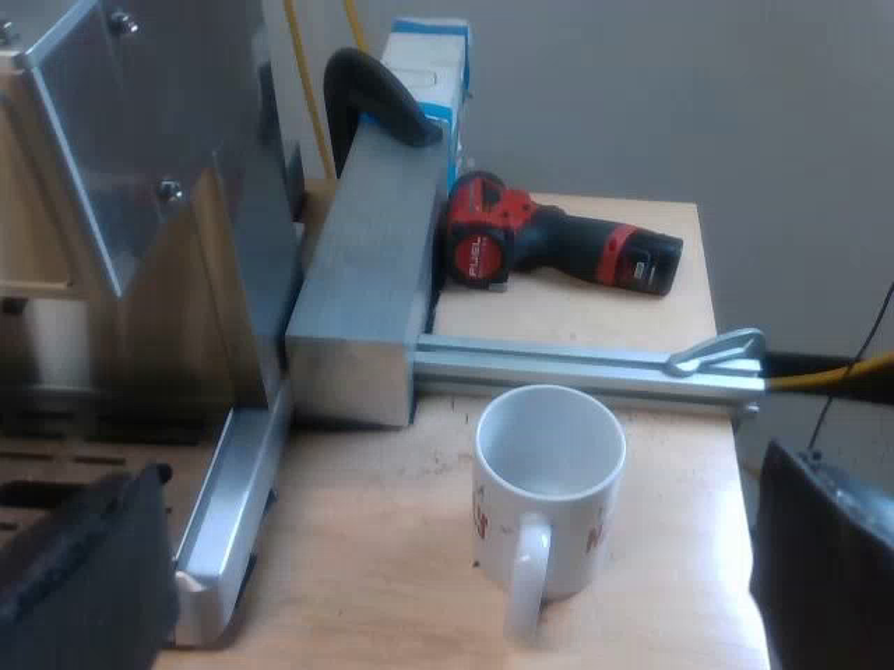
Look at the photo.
**Question:** Pick the nearer of the red-and-black drill and the box.
**Answer:** Looks like the red-and-black drill.

**Question:** Longest side of the white mug — how long, in cm?
**Answer:** 12.1 centimeters, roughly.

**Question:** Seen from the camera, which is farther off, the black clamp or the white mug?
**Answer:** My answer is the black clamp.

**Question:** teleop here, will the white mug fit between the pads at 4 centimeters open? Write 1 for yes and 0 for no.
**Answer:** 0

